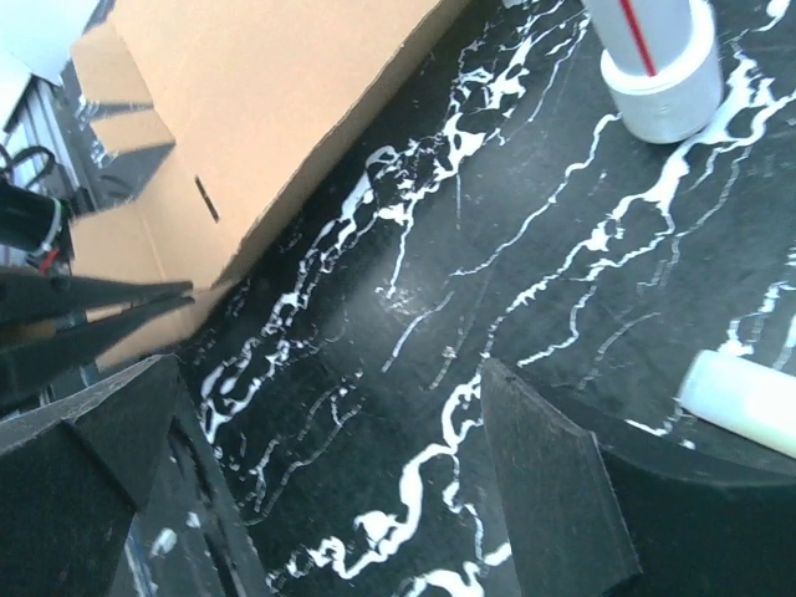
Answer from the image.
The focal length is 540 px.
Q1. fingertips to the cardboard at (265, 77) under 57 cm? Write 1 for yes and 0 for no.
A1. 1

